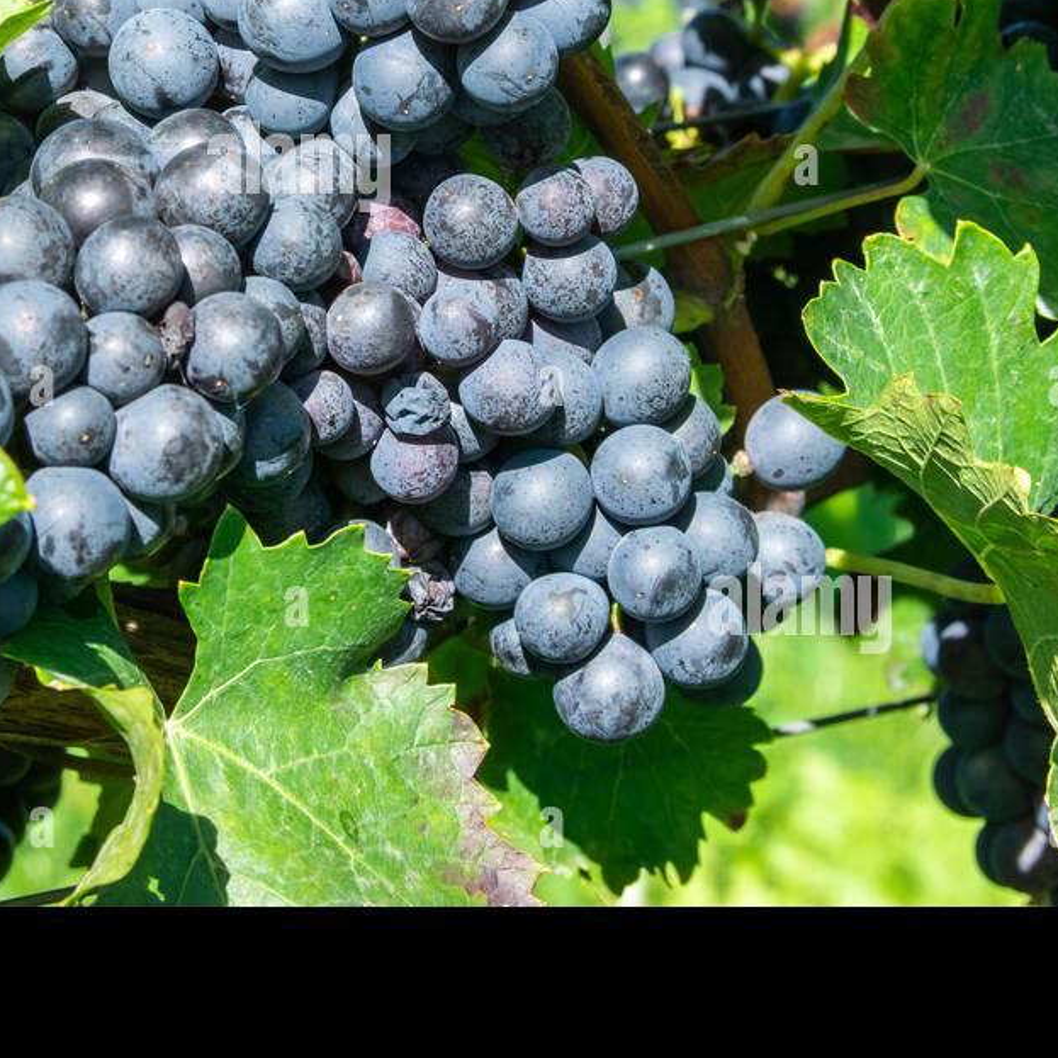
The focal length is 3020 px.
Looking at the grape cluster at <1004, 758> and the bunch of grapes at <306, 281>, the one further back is the grape cluster.
